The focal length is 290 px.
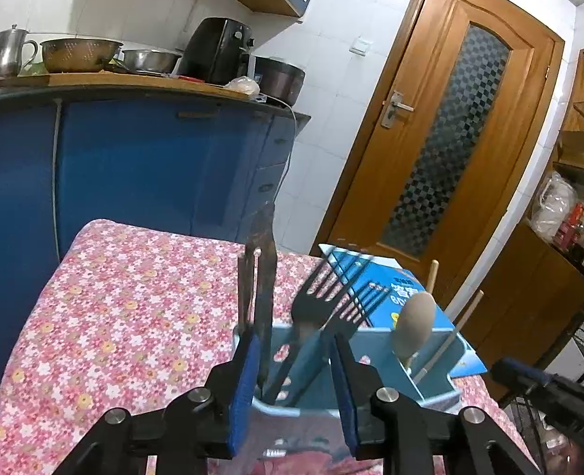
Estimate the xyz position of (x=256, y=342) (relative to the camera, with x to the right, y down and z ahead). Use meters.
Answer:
(-0.015, 0.043, 0.112)

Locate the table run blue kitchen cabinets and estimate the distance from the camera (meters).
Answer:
(112,175), 0.472 meters

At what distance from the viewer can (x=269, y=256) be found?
0.454 ft

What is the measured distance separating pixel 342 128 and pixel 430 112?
0.452 m

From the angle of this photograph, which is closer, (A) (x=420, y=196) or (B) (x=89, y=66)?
(B) (x=89, y=66)

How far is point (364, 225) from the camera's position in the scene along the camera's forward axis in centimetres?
140.8

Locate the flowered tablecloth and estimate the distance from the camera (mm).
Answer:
[126,312], 250 mm

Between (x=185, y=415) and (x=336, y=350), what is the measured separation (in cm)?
6.2

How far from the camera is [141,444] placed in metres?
0.056

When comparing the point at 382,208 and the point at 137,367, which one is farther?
the point at 382,208

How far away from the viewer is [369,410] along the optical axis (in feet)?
0.227

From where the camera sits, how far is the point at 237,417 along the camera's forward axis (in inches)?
2.76

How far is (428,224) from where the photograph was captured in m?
1.354

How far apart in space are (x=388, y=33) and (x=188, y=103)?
1150 millimetres

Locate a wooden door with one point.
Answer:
[445,142]

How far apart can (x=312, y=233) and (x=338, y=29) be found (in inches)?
45.27

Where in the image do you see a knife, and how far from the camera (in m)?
[265, 283], 0.138 m

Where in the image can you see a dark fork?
(323, 297)

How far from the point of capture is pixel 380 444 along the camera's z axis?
0.191 feet

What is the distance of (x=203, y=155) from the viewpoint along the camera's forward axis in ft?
2.490

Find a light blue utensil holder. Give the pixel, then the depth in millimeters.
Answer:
[429,380], 221 millimeters

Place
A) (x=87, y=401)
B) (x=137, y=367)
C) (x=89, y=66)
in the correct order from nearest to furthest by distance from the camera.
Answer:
1. (x=87, y=401)
2. (x=137, y=367)
3. (x=89, y=66)

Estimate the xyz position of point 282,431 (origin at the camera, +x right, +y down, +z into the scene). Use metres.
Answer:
(-0.005, 0.091, 0.115)
